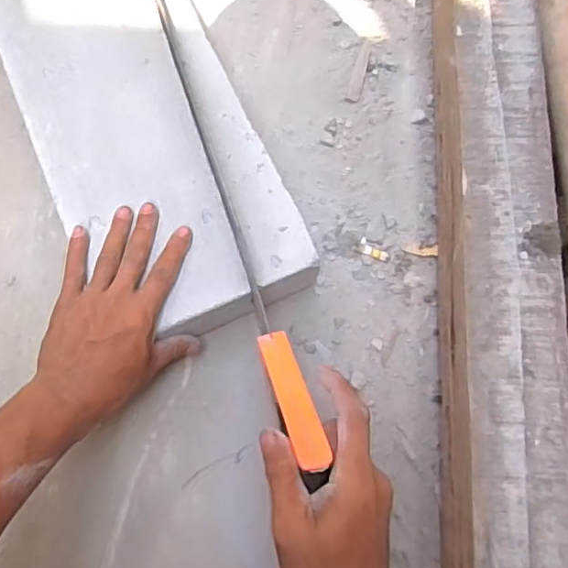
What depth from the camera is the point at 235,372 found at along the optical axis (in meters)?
0.583

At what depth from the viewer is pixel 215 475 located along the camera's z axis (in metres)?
0.558

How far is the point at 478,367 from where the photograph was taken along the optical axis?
0.477m

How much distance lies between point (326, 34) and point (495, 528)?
53.9 centimetres

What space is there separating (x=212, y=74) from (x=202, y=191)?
0.132m

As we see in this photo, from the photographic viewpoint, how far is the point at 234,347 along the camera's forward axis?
58.8 centimetres

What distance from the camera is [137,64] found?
581 millimetres

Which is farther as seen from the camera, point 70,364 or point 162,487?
point 162,487

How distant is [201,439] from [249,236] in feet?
0.636

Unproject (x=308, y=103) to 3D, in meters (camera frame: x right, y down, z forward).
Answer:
(0.027, -0.203, 0.665)

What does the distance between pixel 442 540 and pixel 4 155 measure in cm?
57.5

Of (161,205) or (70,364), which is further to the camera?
(161,205)

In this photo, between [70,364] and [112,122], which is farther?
[112,122]

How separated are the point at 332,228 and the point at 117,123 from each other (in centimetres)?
24.1

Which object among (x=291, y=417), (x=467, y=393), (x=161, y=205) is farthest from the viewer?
(x=161, y=205)

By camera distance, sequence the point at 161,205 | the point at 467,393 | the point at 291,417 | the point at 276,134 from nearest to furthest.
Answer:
the point at 291,417, the point at 467,393, the point at 161,205, the point at 276,134

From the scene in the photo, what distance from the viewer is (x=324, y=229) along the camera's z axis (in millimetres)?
628

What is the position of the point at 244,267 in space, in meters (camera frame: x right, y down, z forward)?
(-0.036, -0.015, 0.529)

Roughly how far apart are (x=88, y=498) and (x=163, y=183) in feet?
0.951

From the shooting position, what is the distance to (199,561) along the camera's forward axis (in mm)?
538

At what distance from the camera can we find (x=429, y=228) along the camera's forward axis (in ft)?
2.079

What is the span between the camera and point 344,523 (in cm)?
38.4

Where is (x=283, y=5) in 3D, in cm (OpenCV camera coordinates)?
(0.0, -33.6, 70.3)
